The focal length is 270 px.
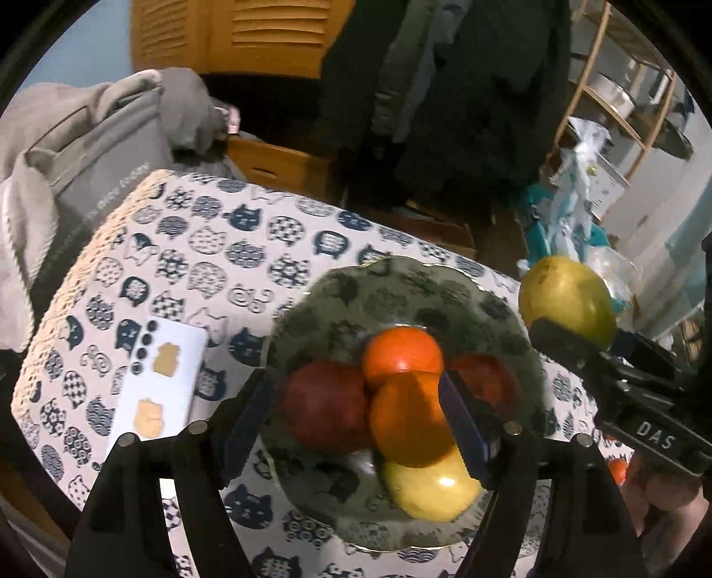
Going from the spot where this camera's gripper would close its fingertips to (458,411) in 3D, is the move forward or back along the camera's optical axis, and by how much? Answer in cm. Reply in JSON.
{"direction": "back", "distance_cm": 3.9}

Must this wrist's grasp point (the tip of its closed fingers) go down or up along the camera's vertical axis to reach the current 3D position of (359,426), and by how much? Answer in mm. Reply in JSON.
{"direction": "down", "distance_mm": 46}

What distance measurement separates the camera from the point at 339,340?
25.3 cm

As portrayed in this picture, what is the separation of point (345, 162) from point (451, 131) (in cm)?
36.2

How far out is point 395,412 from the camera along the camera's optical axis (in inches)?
5.57

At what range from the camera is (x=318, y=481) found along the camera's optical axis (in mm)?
184

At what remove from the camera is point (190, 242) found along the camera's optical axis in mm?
257

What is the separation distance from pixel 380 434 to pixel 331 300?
14.5 cm

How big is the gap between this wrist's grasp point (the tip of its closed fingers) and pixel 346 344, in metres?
0.122

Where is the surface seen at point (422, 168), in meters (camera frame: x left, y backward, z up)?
(-0.120, -0.427, 0.230)

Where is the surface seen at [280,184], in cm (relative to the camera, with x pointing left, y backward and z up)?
(20.8, -70.6, 32.7)

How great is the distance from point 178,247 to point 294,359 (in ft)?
0.587

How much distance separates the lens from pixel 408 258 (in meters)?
0.283

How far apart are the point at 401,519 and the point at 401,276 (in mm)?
235

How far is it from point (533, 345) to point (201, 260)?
0.296 metres

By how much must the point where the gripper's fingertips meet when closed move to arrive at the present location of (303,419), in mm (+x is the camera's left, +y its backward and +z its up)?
(32, -31, -41)

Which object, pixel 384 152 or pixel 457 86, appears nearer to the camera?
pixel 457 86

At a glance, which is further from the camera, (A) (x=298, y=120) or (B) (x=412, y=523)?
(A) (x=298, y=120)

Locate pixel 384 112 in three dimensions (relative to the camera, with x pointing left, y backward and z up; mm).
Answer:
(-54, -399, 332)

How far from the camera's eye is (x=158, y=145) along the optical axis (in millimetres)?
279

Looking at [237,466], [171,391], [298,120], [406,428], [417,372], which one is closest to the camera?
[237,466]

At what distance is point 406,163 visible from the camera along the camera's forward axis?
0.430 metres

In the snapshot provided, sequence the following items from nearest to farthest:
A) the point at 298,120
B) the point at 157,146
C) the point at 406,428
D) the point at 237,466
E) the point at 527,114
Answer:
the point at 237,466 → the point at 406,428 → the point at 157,146 → the point at 527,114 → the point at 298,120

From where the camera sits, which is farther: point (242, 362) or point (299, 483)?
point (242, 362)

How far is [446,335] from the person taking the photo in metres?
0.269

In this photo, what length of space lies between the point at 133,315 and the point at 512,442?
0.307 m

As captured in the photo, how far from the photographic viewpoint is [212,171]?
590 mm
